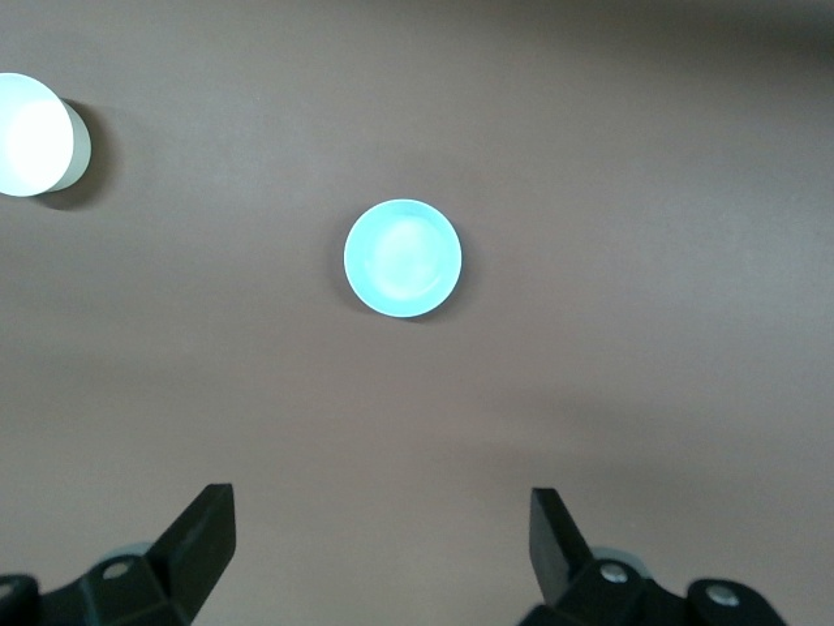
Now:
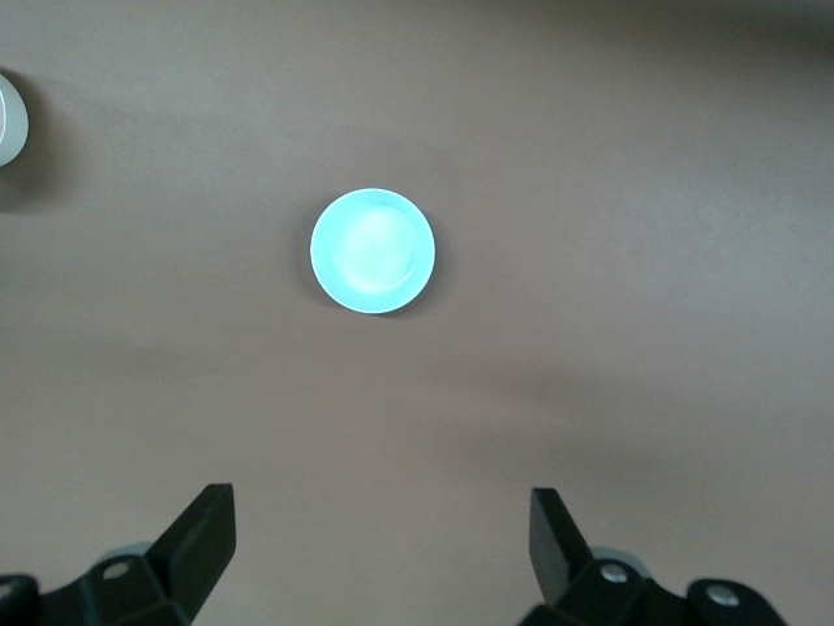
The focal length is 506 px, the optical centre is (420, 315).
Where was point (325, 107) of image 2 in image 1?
[357, 125]
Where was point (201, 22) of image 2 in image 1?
[244, 52]
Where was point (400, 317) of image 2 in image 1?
[428, 322]
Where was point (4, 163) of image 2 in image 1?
[68, 185]
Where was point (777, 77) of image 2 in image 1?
[793, 84]
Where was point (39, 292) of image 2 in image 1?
[95, 302]
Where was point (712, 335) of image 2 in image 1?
[737, 338]
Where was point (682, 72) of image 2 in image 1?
[698, 82]
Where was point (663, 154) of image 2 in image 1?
[682, 161]
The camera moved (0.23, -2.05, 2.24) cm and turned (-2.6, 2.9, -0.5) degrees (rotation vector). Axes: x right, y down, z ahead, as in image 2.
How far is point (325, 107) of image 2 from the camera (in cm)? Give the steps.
Match in image 1: (357, 125)
Lens distortion: small
Without the rotation = (357, 125) rotated by (2.6, -2.9, 0.5) degrees = (331, 96)
Disparity in y = 96 - 107 = -11 px
Pixels from centre = 96 - 315 = -219 px
Depth = (focal length * move down - pixels from centre * move ahead) / disparity = (506 * (-2.05) - (-219) * 2.24) / (-11) = (-1037.3 - (-490.56)) / (-11) = -546.74 / (-11) = 49.7 cm
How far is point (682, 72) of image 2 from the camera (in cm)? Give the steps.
Match in image 1: (698, 82)
Lens distortion: small
Without the rotation = (698, 82) rotated by (2.6, -2.9, 0.5) degrees = (673, 63)
Disparity in x = 673 - 682 = -9 px, too small to triangulate
Depth ≈ 51.2 cm
